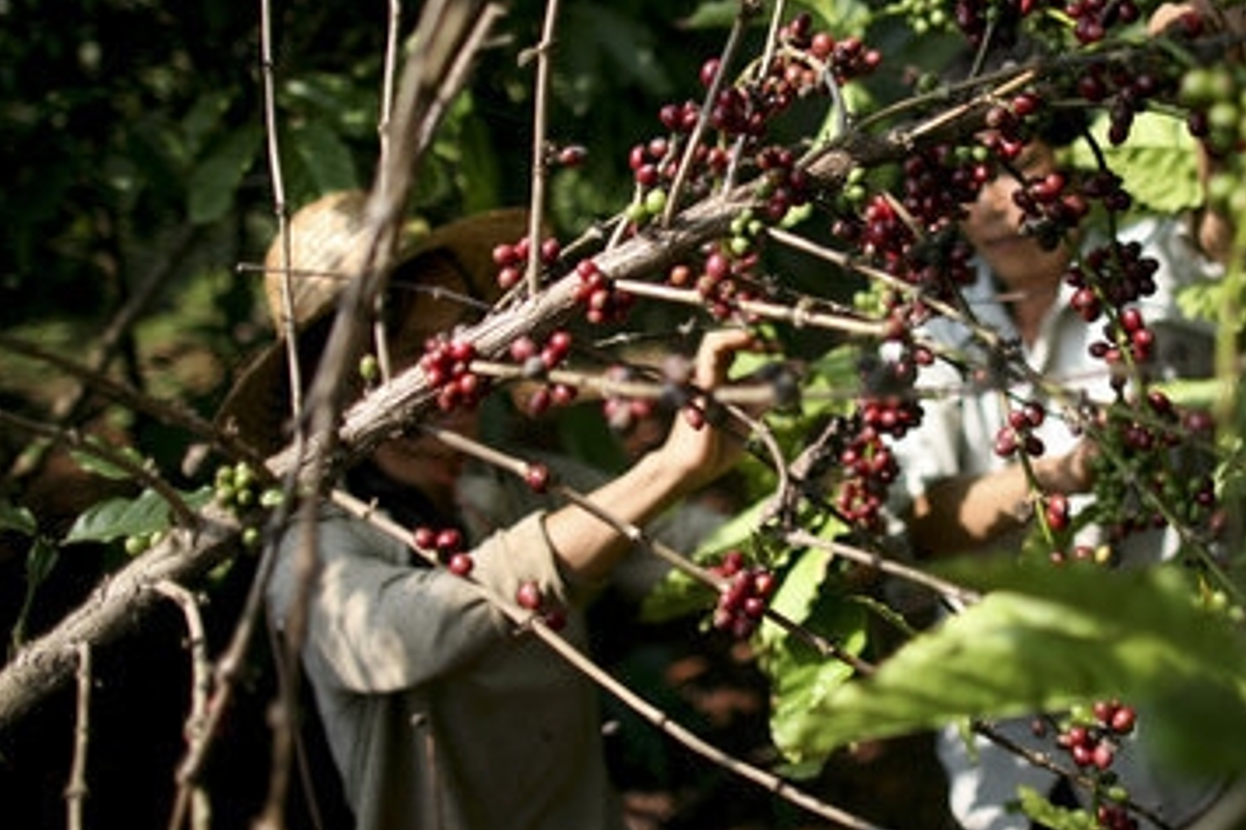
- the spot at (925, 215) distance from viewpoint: 1066 millimeters.
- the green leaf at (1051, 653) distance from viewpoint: 705 millimeters.
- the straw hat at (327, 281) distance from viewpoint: 1387 millimeters.
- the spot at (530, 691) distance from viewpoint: 1563 millimeters.
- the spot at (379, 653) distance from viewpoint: 1347 millimeters.
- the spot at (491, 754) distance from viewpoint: 1549 millimeters.
